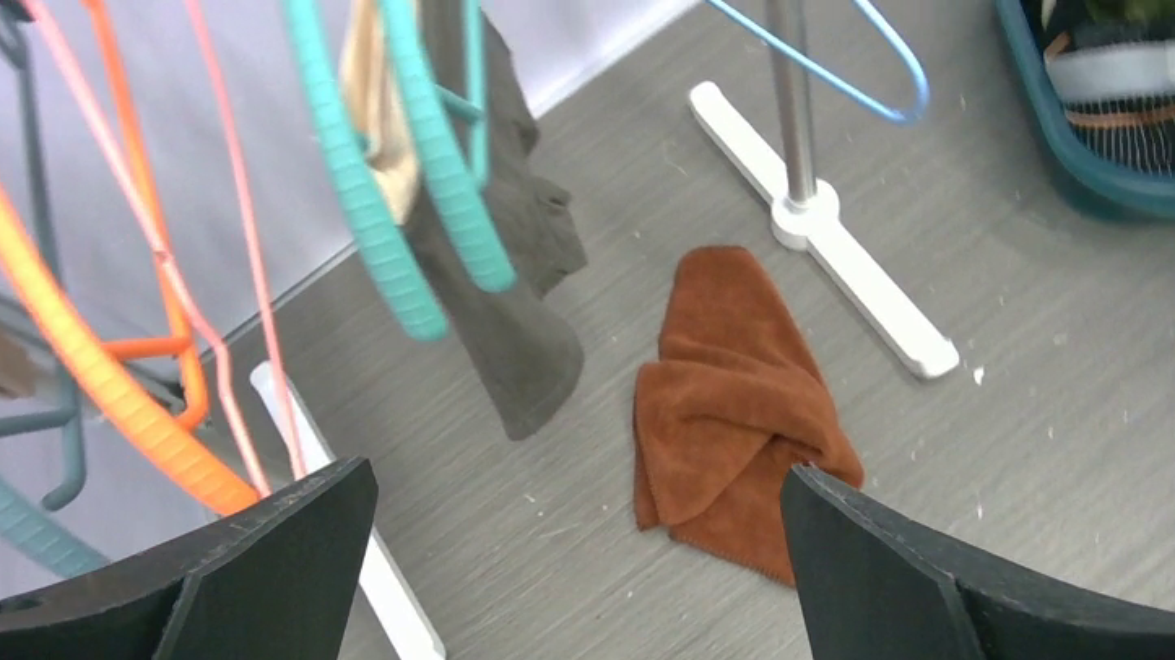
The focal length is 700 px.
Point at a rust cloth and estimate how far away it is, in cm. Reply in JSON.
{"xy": [735, 418], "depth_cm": 51.8}
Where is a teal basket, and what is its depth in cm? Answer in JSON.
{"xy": [1109, 191], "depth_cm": 49.1}
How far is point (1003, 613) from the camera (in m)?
0.071
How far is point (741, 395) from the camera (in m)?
0.519
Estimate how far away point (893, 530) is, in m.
0.102
